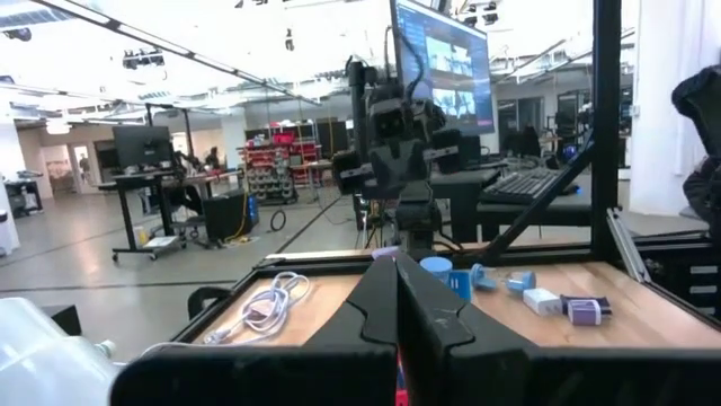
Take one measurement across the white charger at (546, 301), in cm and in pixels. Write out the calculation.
Actual span ≈ 5.2 cm
Opposite edges: (524, 301), (561, 301)
Span in pixels = 561 - 524 = 37 px
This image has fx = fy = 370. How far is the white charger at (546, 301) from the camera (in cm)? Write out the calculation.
Depth = focal length · actual span / span in pixels = 370 · 5.2 / 37 = 52.0 cm
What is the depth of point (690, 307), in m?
0.517
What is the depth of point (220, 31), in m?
4.482
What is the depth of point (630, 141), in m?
3.689
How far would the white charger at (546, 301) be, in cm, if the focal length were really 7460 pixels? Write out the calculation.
Depth = focal length · actual span / span in pixels = 7460 · 5.2 / 37 = 1048.4 cm
